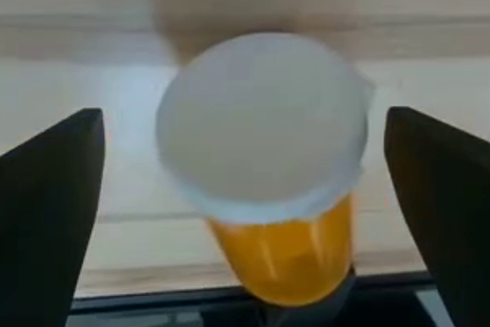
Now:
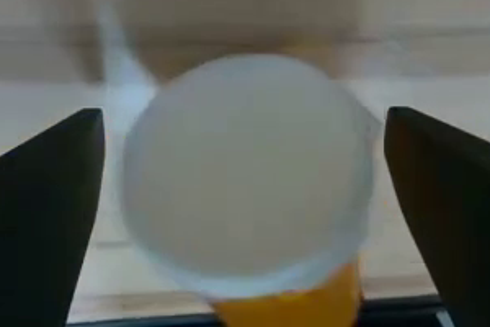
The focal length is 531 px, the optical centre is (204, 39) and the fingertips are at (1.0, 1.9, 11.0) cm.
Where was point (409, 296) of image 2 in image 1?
[397, 273]
